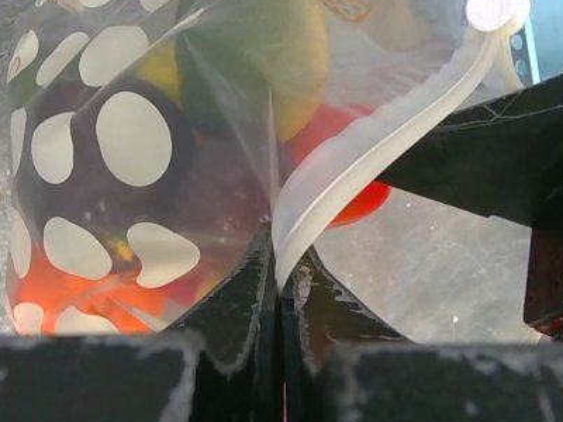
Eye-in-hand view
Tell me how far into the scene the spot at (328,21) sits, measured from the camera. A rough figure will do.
Somewhere near 18 cm.
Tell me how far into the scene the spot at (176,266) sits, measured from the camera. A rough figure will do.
Somewhere near 19 cm.
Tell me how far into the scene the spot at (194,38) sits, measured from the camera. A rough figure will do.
Somewhere near 19 cm.
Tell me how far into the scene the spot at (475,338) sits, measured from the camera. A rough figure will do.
Somewhere near 42 cm.
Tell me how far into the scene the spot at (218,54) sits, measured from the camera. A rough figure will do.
Somewhere near 19 cm.
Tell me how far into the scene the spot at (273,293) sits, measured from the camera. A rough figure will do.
Somewhere near 10 cm.
